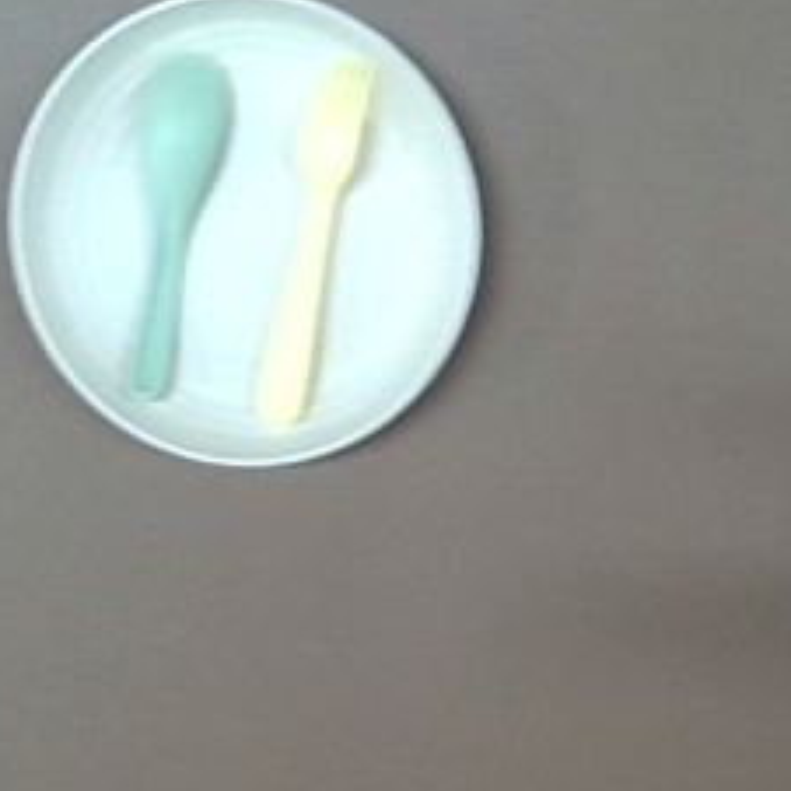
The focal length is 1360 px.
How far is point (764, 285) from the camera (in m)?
0.586
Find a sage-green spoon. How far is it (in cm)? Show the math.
Position in the image: (190, 92)
Edges: (179, 331), (186, 58)
Size in the image = √((186 - 179)² + (331 - 58)²) = 273 px
Real size ≈ 11.7 cm
Distance from the camera = focal length × real size / size in the image = 1360 × 11.7 / 273 = 58.3 cm
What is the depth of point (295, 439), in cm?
60.4
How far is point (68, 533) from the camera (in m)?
0.626
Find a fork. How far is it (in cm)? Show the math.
Position in the image: (330, 145)
Edges: (277, 426), (343, 61)
Size in the image = √((343 - 277)² + (426 - 61)²) = 371 px
Real size ≈ 15.9 cm
Distance from the camera = focal length × real size / size in the image = 1360 × 15.9 / 371 = 58.3 cm
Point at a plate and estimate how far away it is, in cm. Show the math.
Position in the image: (407, 236)
Edges: (12, 227), (481, 227)
Size in the image = 481 - 12 = 469 px
Real size ≈ 20.4 cm
Distance from the camera = focal length × real size / size in the image = 1360 × 20.4 / 469 = 59.2 cm
